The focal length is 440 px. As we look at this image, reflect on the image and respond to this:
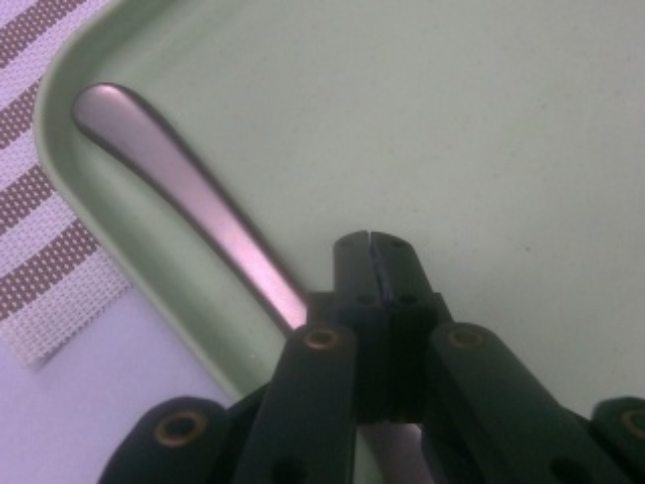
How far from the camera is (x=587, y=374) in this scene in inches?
4.34

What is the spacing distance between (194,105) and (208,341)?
6.8 cm

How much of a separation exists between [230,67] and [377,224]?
0.064 m

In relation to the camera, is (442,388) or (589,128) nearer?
(442,388)

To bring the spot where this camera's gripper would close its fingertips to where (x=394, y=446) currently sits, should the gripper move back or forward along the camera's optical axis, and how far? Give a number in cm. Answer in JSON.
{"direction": "back", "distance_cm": 2.3}

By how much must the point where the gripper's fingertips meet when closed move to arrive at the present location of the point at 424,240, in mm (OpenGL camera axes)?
(17, 8, -5)

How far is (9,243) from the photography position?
12.5 centimetres

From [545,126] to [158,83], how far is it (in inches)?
4.44

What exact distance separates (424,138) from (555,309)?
0.190 ft

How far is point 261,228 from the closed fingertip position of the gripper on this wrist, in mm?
31

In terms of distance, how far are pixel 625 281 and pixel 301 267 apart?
0.282 ft

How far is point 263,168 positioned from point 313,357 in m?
0.071

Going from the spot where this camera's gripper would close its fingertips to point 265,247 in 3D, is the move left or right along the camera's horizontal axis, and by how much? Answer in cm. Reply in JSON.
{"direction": "left", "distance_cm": 2.6}

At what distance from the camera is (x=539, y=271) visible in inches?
4.54

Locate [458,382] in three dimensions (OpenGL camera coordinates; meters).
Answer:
(0.019, -0.020, -0.062)

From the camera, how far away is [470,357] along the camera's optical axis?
0.219 feet

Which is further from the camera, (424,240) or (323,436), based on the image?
(424,240)

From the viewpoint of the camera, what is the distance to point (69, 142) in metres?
0.122

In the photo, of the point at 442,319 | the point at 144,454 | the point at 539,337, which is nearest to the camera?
the point at 144,454

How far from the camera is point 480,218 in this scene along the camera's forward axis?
0.119 meters

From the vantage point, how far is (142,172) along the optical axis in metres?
0.124

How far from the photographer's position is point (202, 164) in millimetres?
124

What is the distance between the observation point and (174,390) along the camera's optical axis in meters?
0.115

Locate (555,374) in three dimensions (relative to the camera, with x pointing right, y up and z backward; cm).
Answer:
(6.0, -3.4, -11.1)

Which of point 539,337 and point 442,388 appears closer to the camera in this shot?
point 442,388

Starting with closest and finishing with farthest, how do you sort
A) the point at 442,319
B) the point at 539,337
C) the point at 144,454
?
the point at 144,454 → the point at 442,319 → the point at 539,337

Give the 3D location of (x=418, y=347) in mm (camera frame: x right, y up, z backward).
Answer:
(17, -19, -77)
